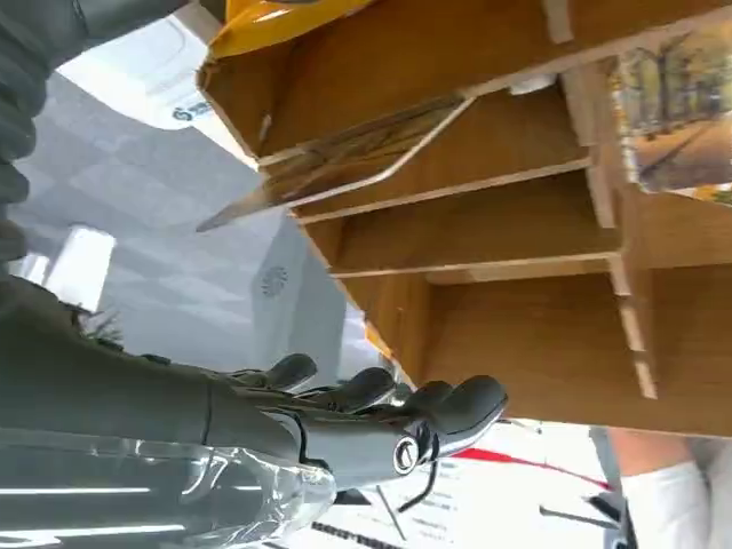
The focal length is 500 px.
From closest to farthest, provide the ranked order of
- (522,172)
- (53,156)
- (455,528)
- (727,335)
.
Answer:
1. (522,172)
2. (727,335)
3. (53,156)
4. (455,528)

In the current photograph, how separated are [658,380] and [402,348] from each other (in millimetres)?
97

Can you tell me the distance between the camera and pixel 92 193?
7.097 ft

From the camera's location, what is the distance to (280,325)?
1.297 m

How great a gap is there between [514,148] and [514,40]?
26 millimetres

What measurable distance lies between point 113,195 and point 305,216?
2287mm

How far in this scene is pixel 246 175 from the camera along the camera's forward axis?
6.063 feet

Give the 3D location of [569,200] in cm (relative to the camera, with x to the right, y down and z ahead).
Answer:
(5.9, -2.1, 14.4)

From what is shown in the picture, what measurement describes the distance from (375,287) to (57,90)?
5.624ft

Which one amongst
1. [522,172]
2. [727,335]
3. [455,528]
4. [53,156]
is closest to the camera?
[522,172]

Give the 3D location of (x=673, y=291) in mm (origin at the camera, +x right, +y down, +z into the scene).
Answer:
(113, 6, 183)

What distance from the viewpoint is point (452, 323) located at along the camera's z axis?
0.754 feet

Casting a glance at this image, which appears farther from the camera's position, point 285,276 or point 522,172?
point 285,276

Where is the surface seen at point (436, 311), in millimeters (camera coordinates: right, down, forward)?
(33, 18, 237)

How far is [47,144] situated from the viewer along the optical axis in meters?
1.824

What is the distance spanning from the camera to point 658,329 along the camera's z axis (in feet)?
0.589

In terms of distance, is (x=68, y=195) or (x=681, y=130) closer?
(x=681, y=130)

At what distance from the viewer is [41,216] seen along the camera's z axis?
2.470 meters

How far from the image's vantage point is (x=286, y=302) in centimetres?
130.4

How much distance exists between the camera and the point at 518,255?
145 mm

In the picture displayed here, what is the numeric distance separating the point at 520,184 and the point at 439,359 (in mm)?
98

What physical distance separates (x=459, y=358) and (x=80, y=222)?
2.744 metres

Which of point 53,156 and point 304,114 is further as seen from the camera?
point 53,156
